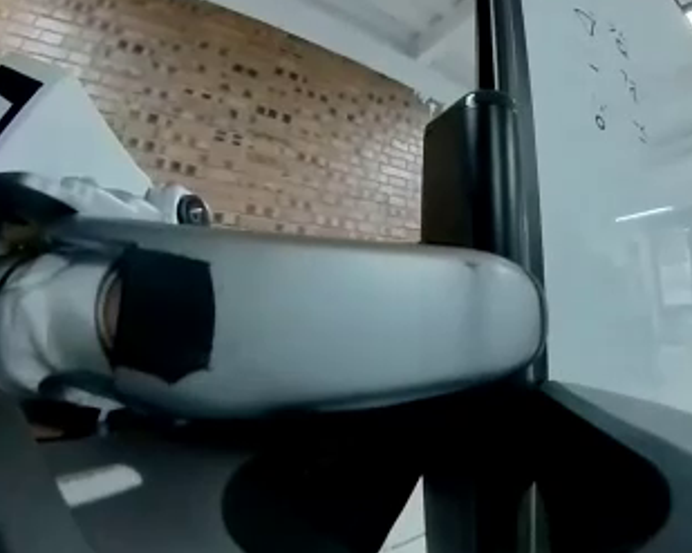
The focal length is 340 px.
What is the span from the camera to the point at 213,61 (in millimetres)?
1308

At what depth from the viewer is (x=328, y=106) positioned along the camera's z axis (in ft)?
5.002

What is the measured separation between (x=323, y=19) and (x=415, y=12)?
0.537 metres

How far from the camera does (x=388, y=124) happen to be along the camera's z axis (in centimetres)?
166.5

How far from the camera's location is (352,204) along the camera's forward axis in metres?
1.564

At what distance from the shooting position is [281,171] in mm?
1436

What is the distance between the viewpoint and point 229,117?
4.409 ft

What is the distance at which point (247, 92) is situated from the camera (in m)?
1.370

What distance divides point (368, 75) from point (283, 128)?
1.911ft

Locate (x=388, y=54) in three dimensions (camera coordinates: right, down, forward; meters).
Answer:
(0.155, -1.236, 1.686)

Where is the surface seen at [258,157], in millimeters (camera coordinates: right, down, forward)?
(-372, -463, 1395)

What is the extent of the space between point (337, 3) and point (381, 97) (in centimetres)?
62.3

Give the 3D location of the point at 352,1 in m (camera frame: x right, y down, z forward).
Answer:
(-0.090, -1.499, 1.582)

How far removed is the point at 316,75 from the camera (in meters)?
1.504

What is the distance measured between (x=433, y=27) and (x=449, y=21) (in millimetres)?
150

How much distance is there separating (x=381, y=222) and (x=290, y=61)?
0.869m

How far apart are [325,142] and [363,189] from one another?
277 mm

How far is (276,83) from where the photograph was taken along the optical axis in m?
1.420
